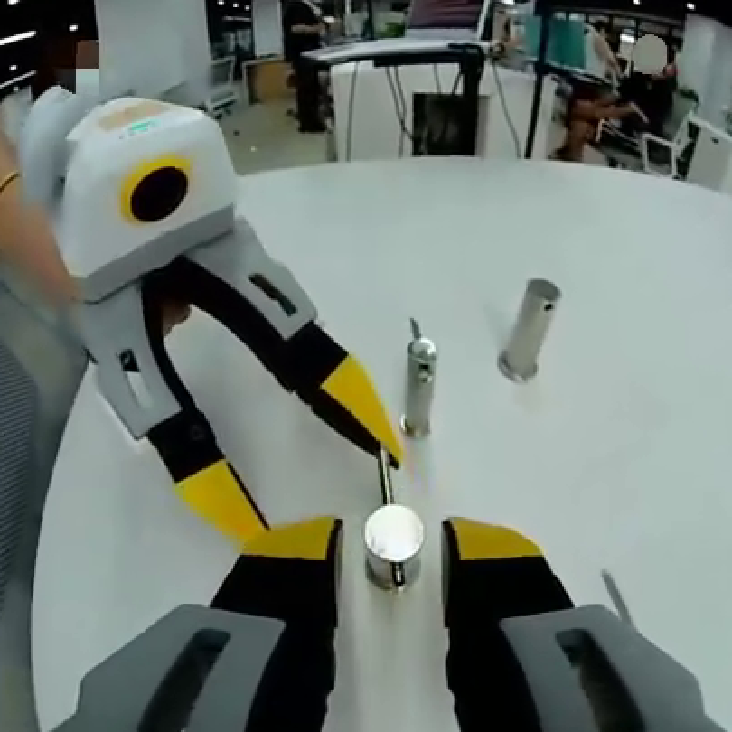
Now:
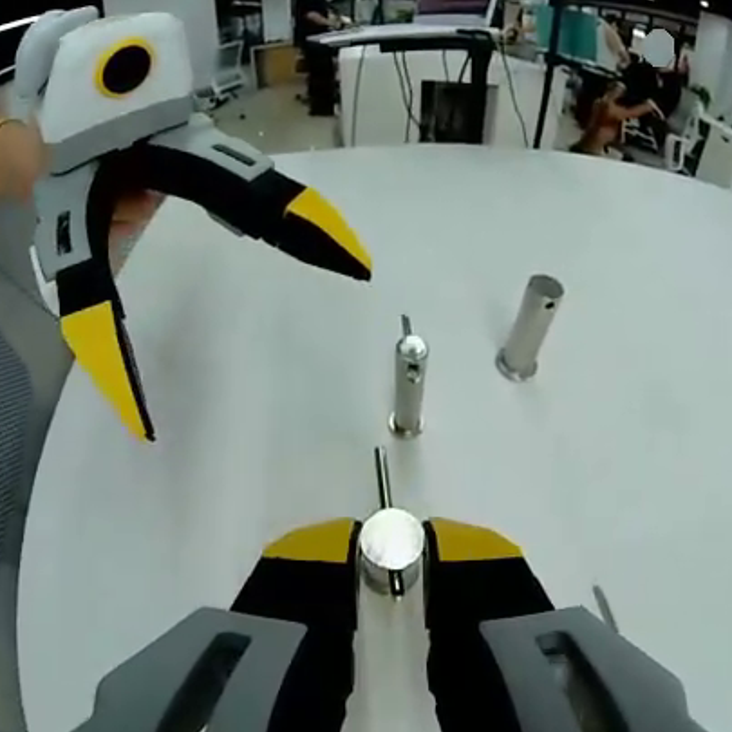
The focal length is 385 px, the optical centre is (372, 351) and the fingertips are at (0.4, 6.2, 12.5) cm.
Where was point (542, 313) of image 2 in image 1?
[541, 315]
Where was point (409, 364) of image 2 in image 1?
[420, 364]
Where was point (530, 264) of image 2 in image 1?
[525, 269]
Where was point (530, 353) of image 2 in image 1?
[530, 354]
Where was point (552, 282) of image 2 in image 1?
[549, 286]
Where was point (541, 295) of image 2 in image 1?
[540, 298]
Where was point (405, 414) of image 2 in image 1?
[416, 415]
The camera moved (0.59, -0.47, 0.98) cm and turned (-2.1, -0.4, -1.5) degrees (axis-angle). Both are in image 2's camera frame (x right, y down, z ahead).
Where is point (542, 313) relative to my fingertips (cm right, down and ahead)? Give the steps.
Match in image 1: (541, 315)
Lens distortion: small
Without the rotation = (541, 315) rotated by (2.1, 0.4, 1.5) degrees = (546, 305)
Parallax in y = 305 - 313 = -8 px, too small to triangulate
Estimated depth: about 18.1 cm
Right of the camera: about 8.6 cm
Down from the camera: about -1.9 cm
From the fingertips = (right, down, depth) - fingertips = (8.6, -1.9, 18.1) - (0.4, 6.2, 12.5) = (8.2, -8.1, 5.6) cm
Is that point where the fingertips would close? no
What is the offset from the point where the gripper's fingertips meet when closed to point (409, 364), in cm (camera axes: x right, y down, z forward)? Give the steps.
Match in image 1: (420, 364)
Lens distortion: too large to triangulate
Estimated depth: about 15.2 cm
Right of the camera = (x - centre x) * depth / focal length = (409 - 372) * 15.2 / 385 = 1.5 cm
Down from the camera = (y - centre y) * depth / focal length = (364 - 351) * 15.2 / 385 = 0.5 cm
From the fingertips = (right, down, depth) - fingertips = (1.5, 0.5, 15.2) - (0.4, 6.2, 12.5) = (1.1, -5.7, 2.7) cm
Is that point where the fingertips would close? no
